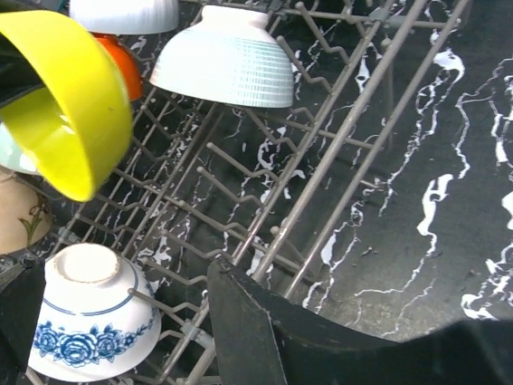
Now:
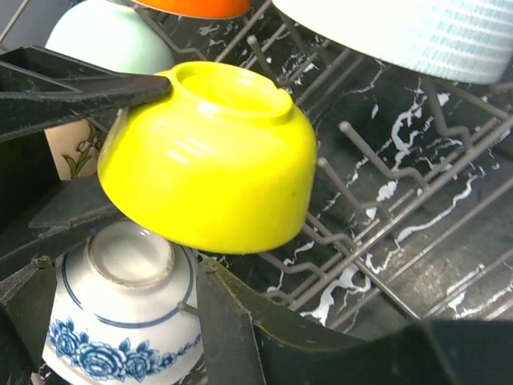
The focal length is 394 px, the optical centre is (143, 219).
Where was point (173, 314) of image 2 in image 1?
[127, 301]
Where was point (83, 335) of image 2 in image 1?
[60, 329]
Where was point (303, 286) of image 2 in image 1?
hidden
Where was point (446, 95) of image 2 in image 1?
[284, 127]
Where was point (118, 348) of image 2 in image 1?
[89, 332]
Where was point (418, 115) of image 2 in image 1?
[271, 143]
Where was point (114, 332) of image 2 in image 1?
[84, 321]
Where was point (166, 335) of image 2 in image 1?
[125, 318]
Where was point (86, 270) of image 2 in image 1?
[53, 279]
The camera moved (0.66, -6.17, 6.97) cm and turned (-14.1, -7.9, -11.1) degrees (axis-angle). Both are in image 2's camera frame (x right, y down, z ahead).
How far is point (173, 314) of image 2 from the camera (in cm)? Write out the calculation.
Match in image 1: (127, 301)
Lens distortion: small
With the camera's turn undone = (127, 301) rotated by (14.1, 7.9, 11.1) degrees = (175, 204)
Parallax in y = 204 - 314 = -110 px
Pixels from centre = 204 - 219 = -15 px
Depth = (focal length · move down - pixels from centre · move ahead) / parallax = (394 · (-6.17) - (-15) · 6.97) / (-110) = (-2430.98 - (-104.55)) / (-110) = -2326.43 / (-110) = 21.1 cm
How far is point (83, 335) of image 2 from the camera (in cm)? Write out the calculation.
Match in image 1: (60, 329)
Lens distortion: small
With the camera's turn undone = (60, 329) rotated by (14.1, 7.9, 11.1) degrees = (108, 217)
Parallax in y = 217 - 335 = -118 px
Pixels from centre = 217 - 219 = -2 px
Depth = (focal length · move down - pixels from centre · move ahead) / parallax = (394 · (-6.17) - (-2) · 6.97) / (-118) = (-2430.98 - (-13.94)) / (-118) = -2417.04 / (-118) = 20.5 cm
